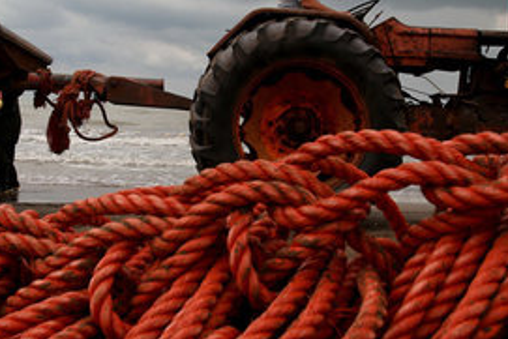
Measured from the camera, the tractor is 4.58 m away.
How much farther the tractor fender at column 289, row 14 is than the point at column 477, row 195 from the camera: 3.21 m.
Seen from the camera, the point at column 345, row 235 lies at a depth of 1.78 m.
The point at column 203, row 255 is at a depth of 1.83 m.
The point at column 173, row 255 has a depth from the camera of 1.85 m.
